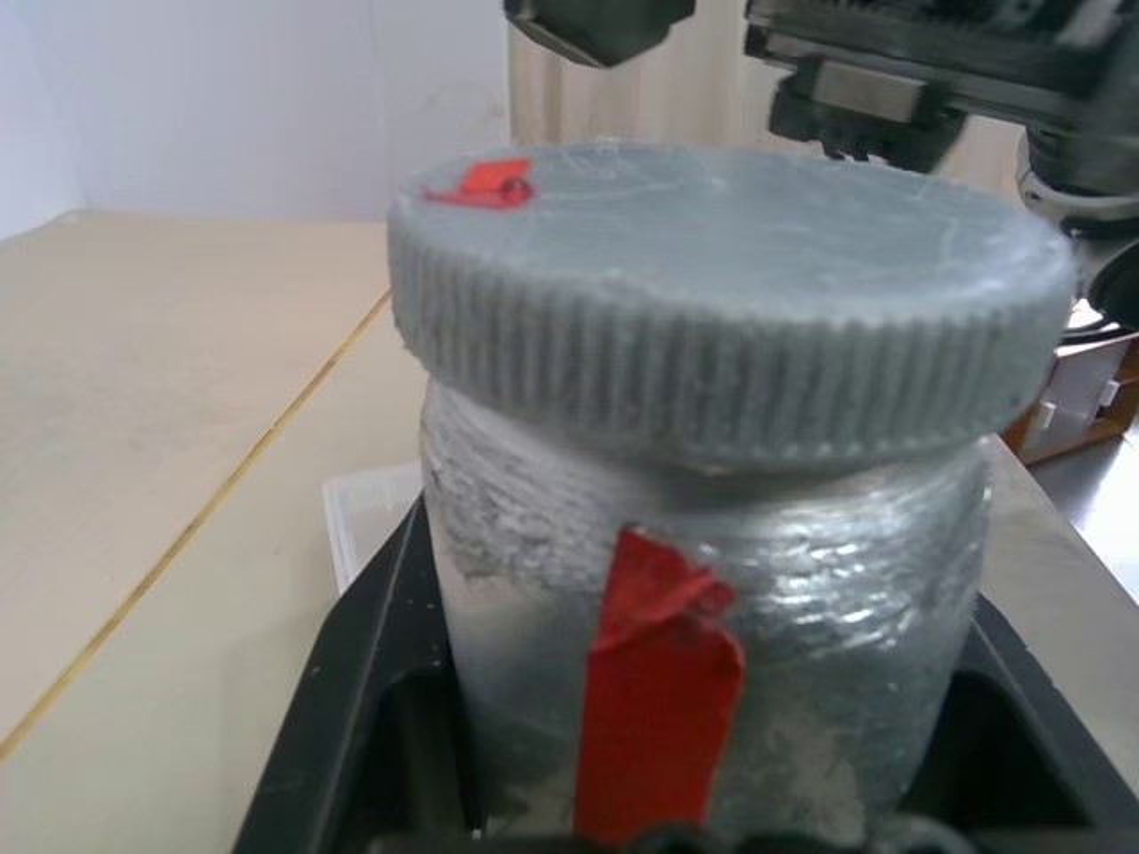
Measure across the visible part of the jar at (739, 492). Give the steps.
Real size: about 5.0 cm
Edges: (425, 483), (987, 500)
Size in pixels = sqrt((987 - 425)^2 + (500 - 483)^2) = 562 px
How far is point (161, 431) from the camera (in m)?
0.338
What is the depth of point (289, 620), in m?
0.234
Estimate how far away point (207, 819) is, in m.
0.178
